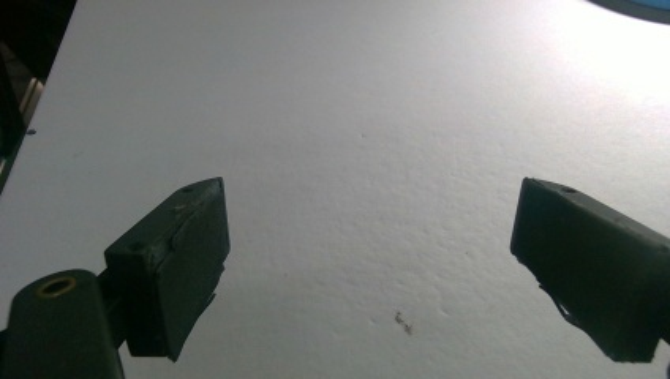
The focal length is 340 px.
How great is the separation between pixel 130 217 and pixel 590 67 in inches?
10.20

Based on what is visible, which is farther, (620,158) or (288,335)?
(620,158)

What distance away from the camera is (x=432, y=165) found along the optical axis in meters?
0.161

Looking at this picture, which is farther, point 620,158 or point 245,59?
point 245,59

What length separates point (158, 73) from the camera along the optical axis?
0.649 ft

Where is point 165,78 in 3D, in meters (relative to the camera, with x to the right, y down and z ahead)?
(-0.097, -0.064, 0.195)

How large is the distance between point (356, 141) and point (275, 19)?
0.118 m

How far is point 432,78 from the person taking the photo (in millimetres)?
195

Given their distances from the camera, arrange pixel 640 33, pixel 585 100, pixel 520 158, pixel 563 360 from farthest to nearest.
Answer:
1. pixel 640 33
2. pixel 585 100
3. pixel 520 158
4. pixel 563 360

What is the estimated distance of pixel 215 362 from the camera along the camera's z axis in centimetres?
11.4

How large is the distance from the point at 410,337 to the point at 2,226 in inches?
6.70

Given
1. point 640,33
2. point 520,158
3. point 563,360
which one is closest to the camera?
point 563,360

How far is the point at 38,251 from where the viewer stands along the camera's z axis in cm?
13.6

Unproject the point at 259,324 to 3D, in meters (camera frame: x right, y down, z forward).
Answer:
(-0.027, 0.048, 0.121)

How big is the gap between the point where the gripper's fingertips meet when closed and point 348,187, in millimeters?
43

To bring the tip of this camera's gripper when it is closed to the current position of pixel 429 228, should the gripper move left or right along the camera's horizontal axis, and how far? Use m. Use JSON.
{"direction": "right", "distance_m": 0.029}

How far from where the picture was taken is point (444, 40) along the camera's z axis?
215 mm

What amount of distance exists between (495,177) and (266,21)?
174 mm

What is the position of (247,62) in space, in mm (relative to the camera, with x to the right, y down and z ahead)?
(-52, -76, 203)

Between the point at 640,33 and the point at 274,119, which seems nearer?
the point at 274,119

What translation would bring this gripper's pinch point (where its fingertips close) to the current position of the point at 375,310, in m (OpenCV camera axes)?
(0.005, 0.042, 0.012)

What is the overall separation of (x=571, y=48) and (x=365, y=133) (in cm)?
14.9

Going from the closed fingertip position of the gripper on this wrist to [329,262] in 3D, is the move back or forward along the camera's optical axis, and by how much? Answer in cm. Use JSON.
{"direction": "forward", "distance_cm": 2.3}

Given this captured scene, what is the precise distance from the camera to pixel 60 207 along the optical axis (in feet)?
0.482

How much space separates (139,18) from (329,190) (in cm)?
19.0

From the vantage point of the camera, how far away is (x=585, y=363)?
0.377ft

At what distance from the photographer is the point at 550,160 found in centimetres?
16.3
